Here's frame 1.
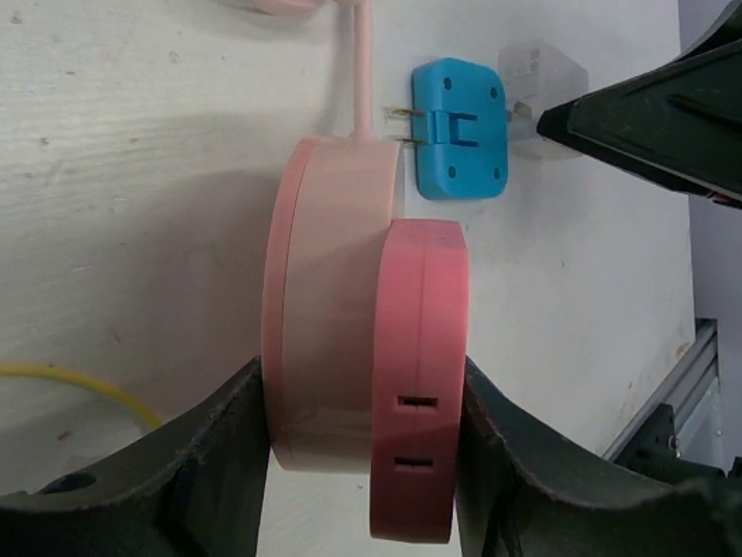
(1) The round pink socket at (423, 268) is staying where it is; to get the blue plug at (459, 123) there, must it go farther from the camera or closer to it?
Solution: closer
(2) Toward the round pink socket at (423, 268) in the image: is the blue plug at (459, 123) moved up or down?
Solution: down
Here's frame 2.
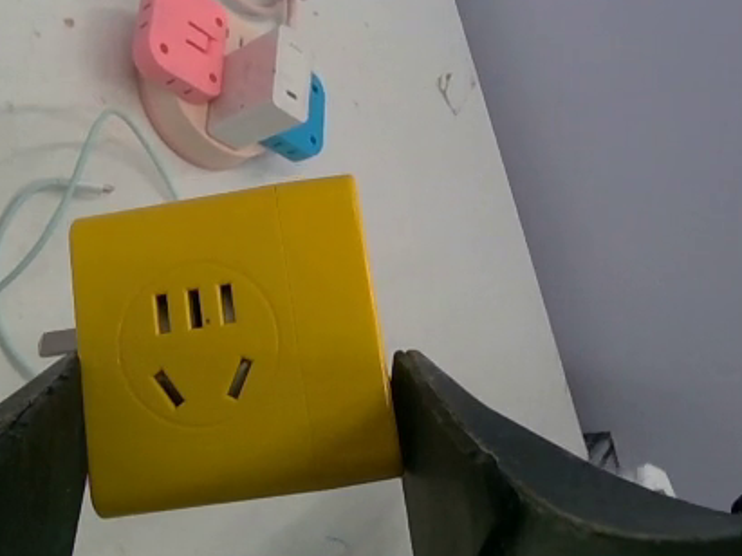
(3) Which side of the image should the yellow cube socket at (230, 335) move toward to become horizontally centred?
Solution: right
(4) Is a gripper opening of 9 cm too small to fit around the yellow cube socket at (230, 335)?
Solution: No.
